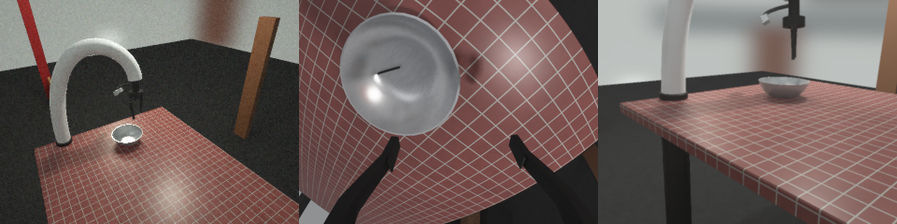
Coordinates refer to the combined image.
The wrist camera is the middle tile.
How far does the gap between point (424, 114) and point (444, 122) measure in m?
0.05

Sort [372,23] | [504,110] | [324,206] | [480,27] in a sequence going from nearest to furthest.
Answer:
[372,23] → [480,27] → [504,110] → [324,206]

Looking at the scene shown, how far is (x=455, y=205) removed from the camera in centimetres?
43.9

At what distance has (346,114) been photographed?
1.041 ft

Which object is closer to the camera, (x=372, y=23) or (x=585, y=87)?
(x=372, y=23)

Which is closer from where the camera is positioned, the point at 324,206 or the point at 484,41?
the point at 484,41

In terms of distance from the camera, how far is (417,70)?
0.25m

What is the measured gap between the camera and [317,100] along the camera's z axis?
1.012 feet

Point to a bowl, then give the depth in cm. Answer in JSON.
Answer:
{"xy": [406, 87], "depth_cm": 26.6}

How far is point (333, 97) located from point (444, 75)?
9.60 inches

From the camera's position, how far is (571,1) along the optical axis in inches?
24.77

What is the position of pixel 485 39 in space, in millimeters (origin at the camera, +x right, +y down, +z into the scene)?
(51, -100, 219)

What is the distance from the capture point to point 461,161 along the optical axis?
341 millimetres

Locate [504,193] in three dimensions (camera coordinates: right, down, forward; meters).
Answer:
(0.145, 0.210, 0.389)

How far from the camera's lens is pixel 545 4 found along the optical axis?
0.587 ft

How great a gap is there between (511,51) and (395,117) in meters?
0.20

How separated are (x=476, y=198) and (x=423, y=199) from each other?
0.492ft

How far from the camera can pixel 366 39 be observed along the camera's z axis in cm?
20.6
